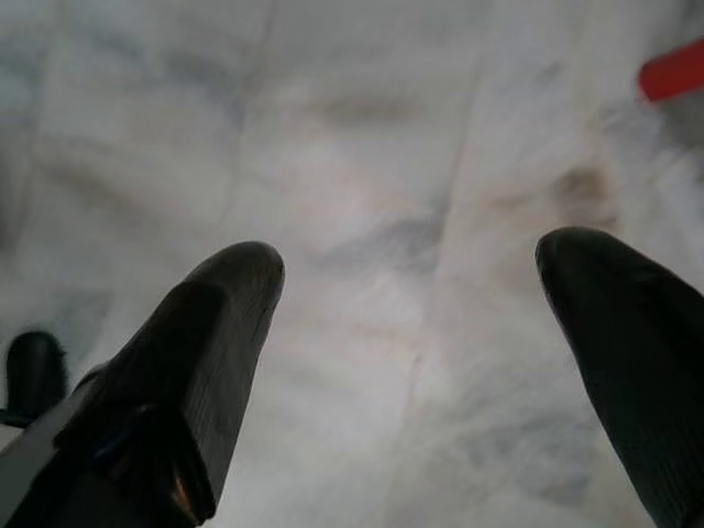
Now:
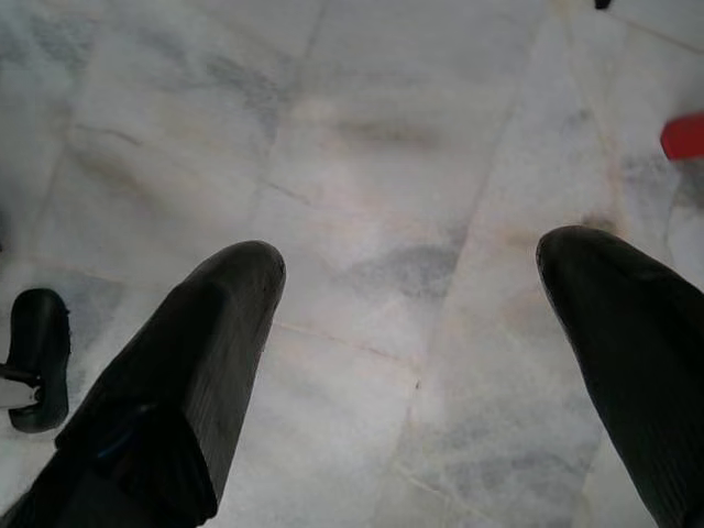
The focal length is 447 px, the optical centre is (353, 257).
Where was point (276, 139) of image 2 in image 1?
[245, 128]
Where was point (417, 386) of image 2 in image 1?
[417, 361]
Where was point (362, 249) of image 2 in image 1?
[345, 229]
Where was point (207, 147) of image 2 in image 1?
[176, 145]
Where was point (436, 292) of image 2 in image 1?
[425, 264]
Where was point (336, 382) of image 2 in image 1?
[334, 366]
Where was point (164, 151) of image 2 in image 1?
[133, 154]
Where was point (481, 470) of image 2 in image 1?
[491, 437]
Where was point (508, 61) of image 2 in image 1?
[472, 20]
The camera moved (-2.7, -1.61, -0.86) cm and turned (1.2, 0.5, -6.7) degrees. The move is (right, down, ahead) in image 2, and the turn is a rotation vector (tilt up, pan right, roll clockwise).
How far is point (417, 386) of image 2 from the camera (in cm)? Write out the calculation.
In image 1: (417, 361)
Lens distortion: small
Corrected for the turn = (417, 361) rotated by (-1.2, -0.5, 6.7) degrees = (400, 377)
Disparity in x = 400 - 417 = -17 px
Pixels from centre = 400 - 353 = 47 px
Depth = (focal length * move right - pixels from centre * move ahead) / disparity = (447 * (-2.7) - 47 * (-0.86)) / (-17) = (-1206.9 - (-40.42)) / (-17) = -1166.48 / (-17) = 68.6 cm
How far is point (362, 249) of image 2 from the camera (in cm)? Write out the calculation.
In image 1: (345, 229)
Lens distortion: small
Corrected for the turn = (345, 229) rotated by (-1.2, -0.5, 6.7) degrees = (344, 237)
Disparity in x = 344 - 362 = -18 px
Pixels from centre = 344 - 353 = -9 px
Depth = (focal length * move right - pixels from centre * move ahead) / disparity = (447 * (-2.7) - (-9) * (-0.86)) / (-18) = (-1206.9 - 7.74) / (-18) = -1214.64 / (-18) = 67.5 cm
